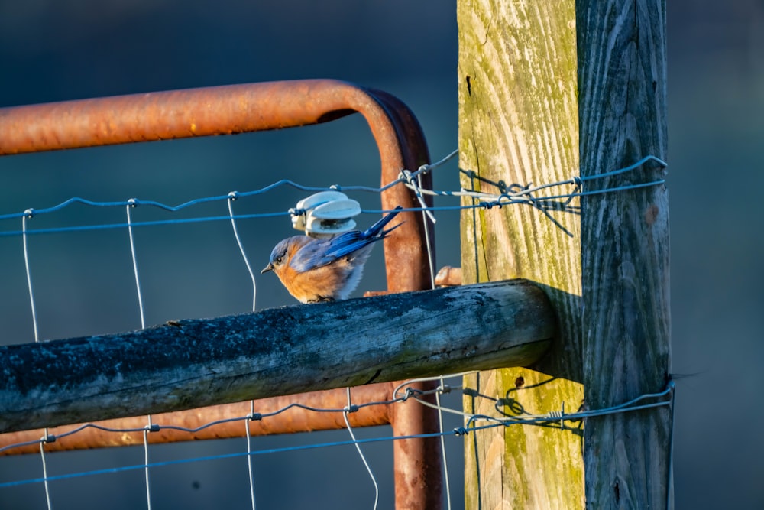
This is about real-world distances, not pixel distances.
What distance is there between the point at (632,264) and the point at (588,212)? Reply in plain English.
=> roughly 2.2 inches
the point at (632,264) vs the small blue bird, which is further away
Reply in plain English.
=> The small blue bird is farther.
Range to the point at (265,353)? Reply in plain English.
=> That's 38.0 inches.
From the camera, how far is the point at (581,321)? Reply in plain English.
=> I'd say 41.3 inches.
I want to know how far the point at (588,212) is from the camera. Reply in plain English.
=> The camera is 41.5 inches from the point at (588,212).
